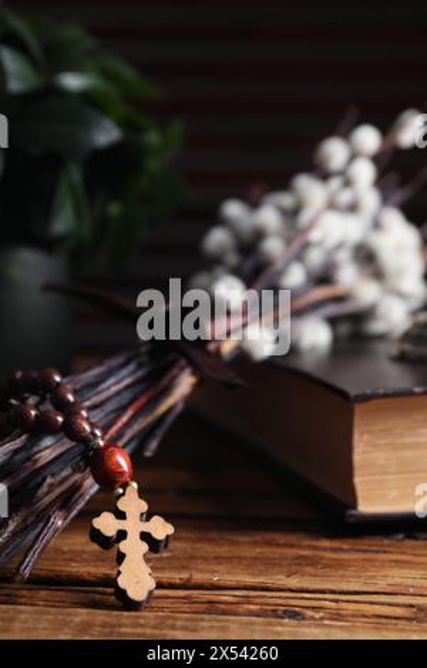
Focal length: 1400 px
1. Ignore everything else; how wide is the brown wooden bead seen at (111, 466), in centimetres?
Roughly 1.5 cm
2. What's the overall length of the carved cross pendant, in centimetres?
Roughly 4.4 cm
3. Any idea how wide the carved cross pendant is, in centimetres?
Roughly 2.6 cm
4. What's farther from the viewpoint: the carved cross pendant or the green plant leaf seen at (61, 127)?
The green plant leaf
